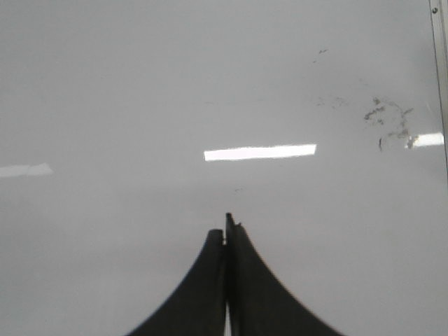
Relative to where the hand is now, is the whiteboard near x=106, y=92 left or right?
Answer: Horizontally, the whiteboard near x=106, y=92 is offset from the gripper to the left.
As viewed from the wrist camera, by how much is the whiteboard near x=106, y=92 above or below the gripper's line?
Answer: In the gripper frame, the vertical correction needed to align with the whiteboard near x=106, y=92 is 0.6 cm up.
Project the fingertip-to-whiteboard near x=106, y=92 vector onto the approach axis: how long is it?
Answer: The approach-axis offset between the TCP and the whiteboard near x=106, y=92 is 29.3 cm.
